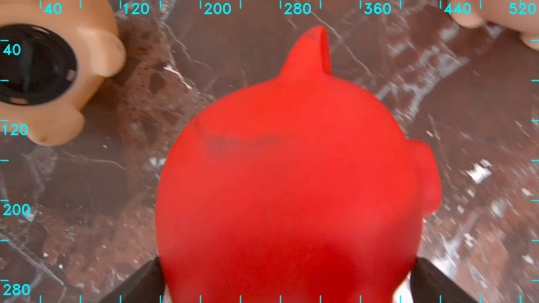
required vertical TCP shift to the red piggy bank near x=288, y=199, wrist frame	3cm up
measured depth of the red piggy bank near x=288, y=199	8cm
